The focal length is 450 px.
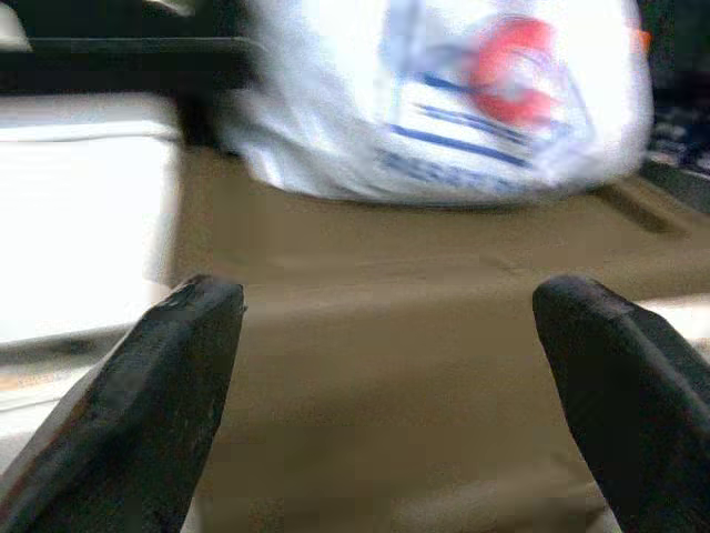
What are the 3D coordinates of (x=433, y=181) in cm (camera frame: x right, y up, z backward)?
(5.6, 5.8, -31.8)

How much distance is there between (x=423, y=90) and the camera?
29.5 centimetres

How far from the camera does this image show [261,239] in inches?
11.33

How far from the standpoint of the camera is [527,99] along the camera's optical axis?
300 mm

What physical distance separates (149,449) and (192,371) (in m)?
0.014

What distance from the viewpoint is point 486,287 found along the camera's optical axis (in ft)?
0.809

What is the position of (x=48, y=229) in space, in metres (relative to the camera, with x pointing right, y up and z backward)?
(-0.213, 0.025, -0.313)

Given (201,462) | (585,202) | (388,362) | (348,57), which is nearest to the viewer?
(201,462)

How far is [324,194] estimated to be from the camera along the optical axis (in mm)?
331

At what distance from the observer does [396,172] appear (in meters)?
0.313

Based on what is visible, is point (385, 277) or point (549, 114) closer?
point (385, 277)

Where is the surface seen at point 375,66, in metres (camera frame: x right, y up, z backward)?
(0.014, 0.129, -0.291)

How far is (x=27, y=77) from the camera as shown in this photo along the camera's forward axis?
270 millimetres

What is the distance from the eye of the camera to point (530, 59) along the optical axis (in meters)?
0.294

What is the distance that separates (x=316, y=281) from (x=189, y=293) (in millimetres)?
162

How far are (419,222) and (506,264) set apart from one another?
2.88 inches

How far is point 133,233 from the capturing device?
0.335 m

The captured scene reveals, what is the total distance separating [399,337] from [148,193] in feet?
0.690

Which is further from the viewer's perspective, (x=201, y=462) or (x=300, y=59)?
(x=300, y=59)

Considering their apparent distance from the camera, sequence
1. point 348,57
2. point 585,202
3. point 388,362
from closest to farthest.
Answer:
point 388,362 → point 348,57 → point 585,202

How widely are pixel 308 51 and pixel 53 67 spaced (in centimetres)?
15.4

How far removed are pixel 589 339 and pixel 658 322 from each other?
1.2cm

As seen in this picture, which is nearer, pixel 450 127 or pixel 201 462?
pixel 201 462
